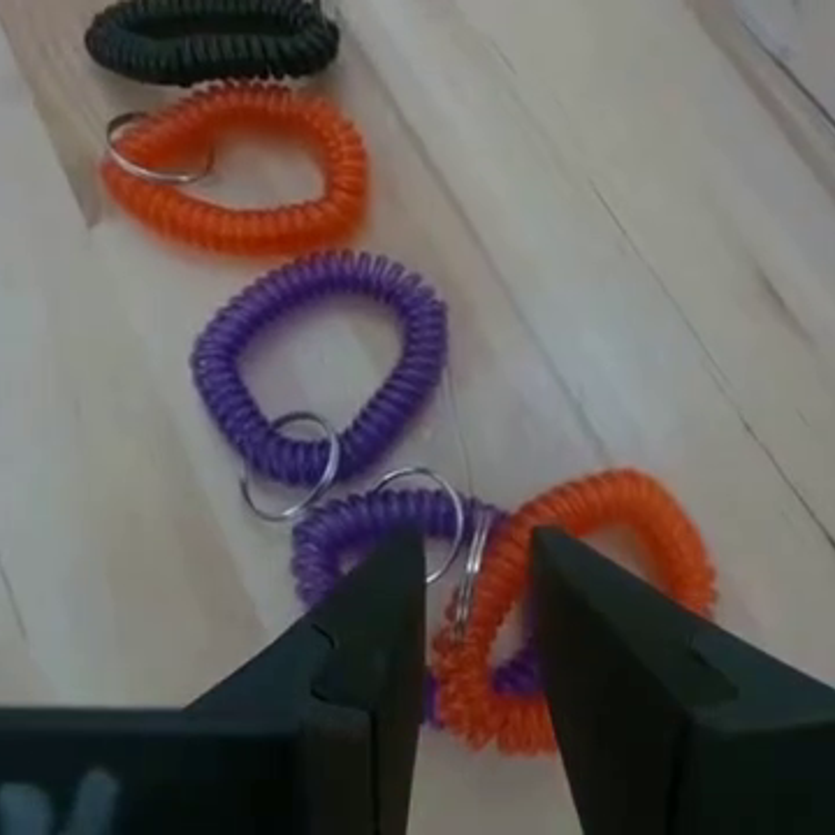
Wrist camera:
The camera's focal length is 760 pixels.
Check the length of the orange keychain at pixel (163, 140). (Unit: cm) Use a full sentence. Measured along its longest side, the orange keychain at pixel (163, 140) is about 6.1 centimeters.
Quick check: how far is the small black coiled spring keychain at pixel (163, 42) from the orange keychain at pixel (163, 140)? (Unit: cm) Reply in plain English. Straight-line distance, the small black coiled spring keychain at pixel (163, 42) to the orange keychain at pixel (163, 140): 2.4 centimeters.
